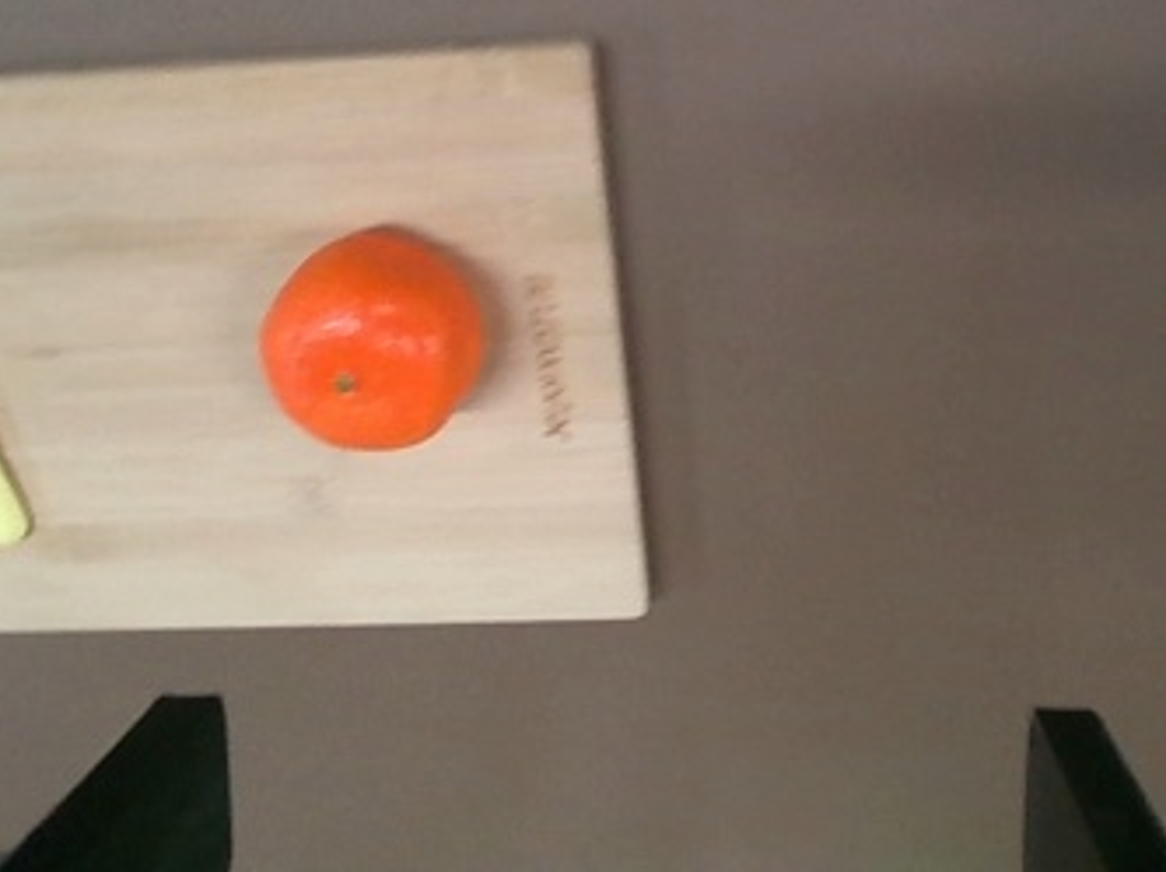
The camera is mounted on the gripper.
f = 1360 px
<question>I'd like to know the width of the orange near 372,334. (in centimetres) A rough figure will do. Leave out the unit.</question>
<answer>7</answer>
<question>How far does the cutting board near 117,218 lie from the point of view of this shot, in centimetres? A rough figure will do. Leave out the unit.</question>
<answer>50</answer>
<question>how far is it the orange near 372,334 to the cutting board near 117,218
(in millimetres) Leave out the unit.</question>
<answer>123</answer>
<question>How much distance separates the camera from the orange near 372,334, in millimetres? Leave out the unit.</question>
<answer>451</answer>
